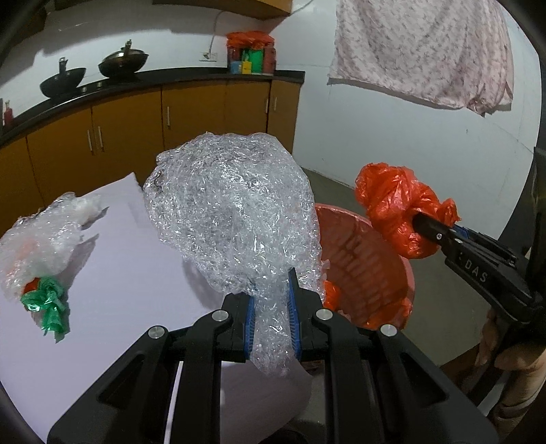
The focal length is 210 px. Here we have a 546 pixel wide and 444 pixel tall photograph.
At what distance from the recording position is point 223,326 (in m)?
0.07

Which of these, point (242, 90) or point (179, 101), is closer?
point (179, 101)

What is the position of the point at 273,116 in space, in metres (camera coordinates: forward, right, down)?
(1.463, 0.006, -0.799)

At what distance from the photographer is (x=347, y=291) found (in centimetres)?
40.4

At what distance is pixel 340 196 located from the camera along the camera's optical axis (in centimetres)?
148.0

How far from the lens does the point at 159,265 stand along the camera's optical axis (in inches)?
9.22

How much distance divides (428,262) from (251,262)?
1.29 metres

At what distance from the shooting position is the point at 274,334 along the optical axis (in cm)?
9.8

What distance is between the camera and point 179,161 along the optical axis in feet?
0.45

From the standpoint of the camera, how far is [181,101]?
92.5 cm

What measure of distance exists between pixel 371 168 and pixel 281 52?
75.71 inches

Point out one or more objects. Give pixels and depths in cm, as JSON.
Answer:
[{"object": "counter", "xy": [154, 80], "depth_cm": 74.2}]

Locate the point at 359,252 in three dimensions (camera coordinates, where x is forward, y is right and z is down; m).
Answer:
(0.385, 0.171, 0.059)

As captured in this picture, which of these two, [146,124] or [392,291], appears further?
[146,124]

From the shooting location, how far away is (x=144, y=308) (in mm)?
187

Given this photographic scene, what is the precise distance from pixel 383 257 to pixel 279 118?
4.874 ft

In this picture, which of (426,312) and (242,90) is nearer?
(426,312)

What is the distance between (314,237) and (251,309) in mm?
72
